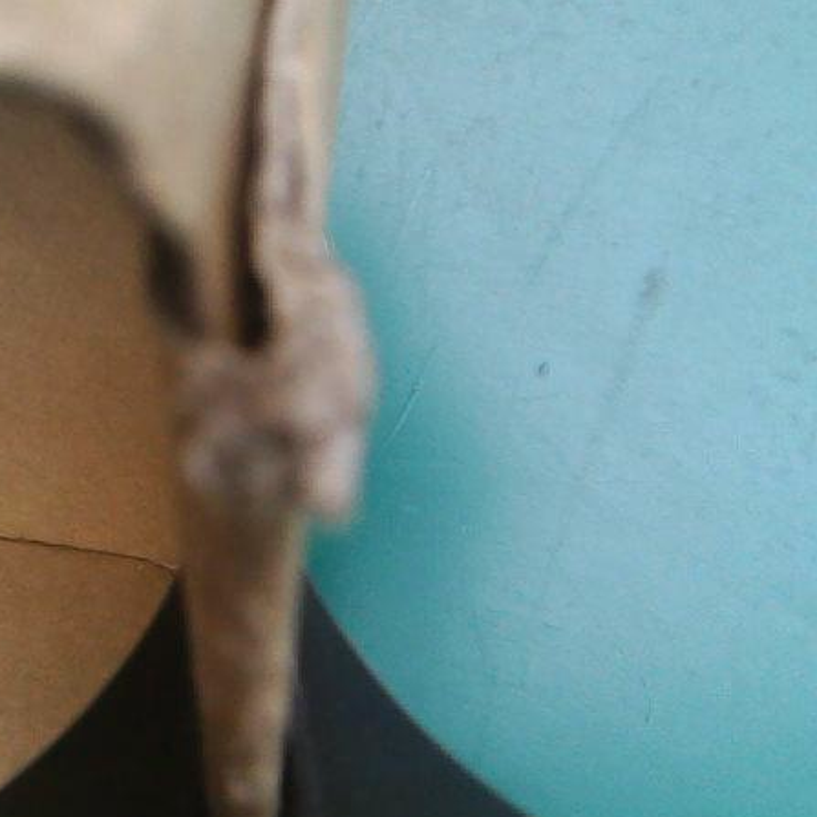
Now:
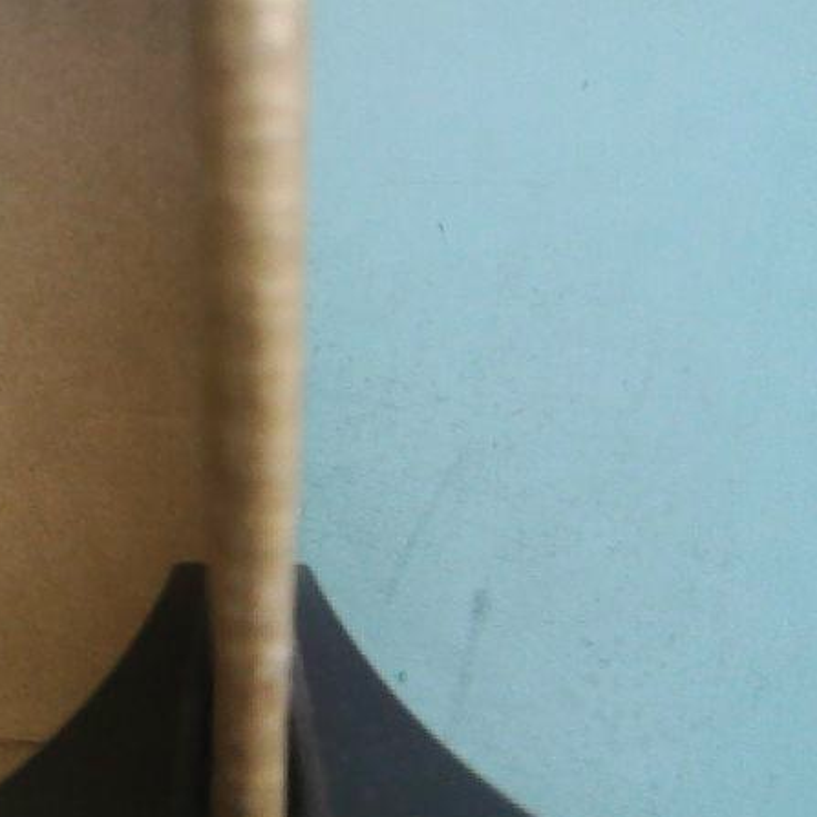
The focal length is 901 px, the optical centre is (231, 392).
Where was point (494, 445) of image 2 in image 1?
[694, 81]
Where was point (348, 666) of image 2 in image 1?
on the gripper
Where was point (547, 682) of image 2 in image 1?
[730, 379]
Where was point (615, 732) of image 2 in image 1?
[812, 438]
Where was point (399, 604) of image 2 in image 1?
[546, 285]
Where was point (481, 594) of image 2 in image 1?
[655, 274]
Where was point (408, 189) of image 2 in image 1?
out of view
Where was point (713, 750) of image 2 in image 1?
out of view
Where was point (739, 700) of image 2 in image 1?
out of view
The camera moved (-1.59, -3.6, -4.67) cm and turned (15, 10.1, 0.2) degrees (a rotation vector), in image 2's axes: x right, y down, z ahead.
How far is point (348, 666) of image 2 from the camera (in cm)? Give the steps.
In image 1: it moves with the camera, so can't triangulate
Estimated depth ≈ 9.3 cm
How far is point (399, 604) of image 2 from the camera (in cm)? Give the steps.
In image 1: (546, 285)
Lens distortion: small
Without the rotation = (546, 285) rotated by (-15, -10.1, -0.2) degrees = (376, 522)
Shift in y = 522 − 604 = -82 px
Pixels from centre = 522 − 392 = 130 px
Depth = (focal length × move down − pixels from centre × move ahead) ÷ shift = (901 × (-3.6) − 130 × (-4.67)) ÷ (-82) = (-3243.6 − (-607.1)) ÷ (-82) = -2636.5 ÷ (-82) = 32.2 cm
